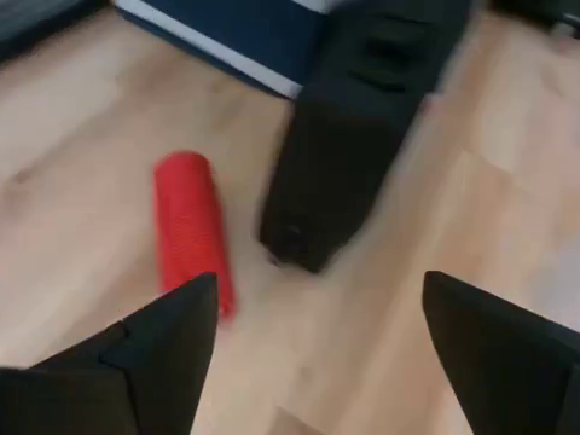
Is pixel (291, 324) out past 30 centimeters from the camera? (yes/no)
no
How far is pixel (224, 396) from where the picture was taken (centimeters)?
21.0 centimeters
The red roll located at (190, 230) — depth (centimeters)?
22.3 centimeters
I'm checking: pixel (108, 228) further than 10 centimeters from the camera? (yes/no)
yes
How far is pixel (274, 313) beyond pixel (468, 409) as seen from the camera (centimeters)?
15.7 centimeters
